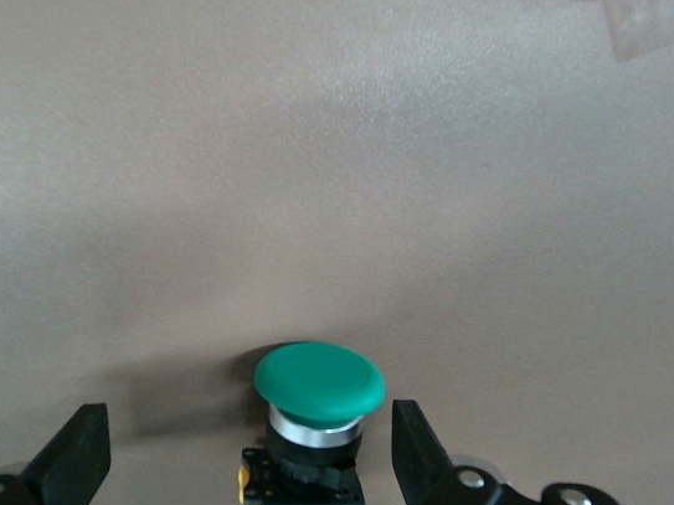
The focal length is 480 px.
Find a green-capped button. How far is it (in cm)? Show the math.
Pixel: (324, 386)
Endpoints: (256, 385), (384, 385)
Size in pixels = 384 − 256 = 128 px
Real size ≈ 3.8 cm
Depth = focal length × real size / size in pixels = 480 × 3.8 / 128 = 14.2 cm
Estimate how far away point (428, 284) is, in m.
0.165
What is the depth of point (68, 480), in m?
0.123
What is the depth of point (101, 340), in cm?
15.3
